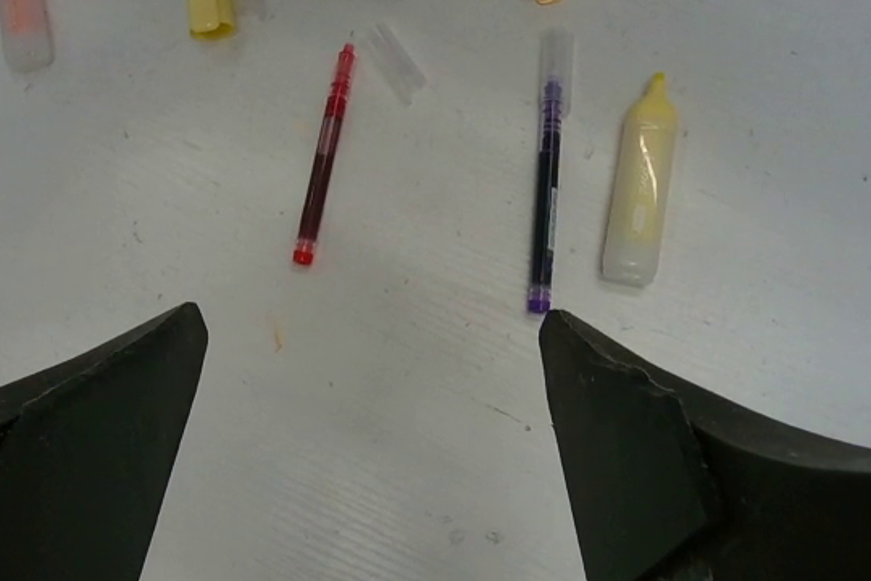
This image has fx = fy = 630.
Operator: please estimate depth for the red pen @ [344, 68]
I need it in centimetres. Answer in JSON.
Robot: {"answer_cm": 32.0}
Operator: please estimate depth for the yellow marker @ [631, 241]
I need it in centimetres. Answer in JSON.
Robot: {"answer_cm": 28.2}
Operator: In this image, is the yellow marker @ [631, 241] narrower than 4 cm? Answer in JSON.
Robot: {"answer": true}
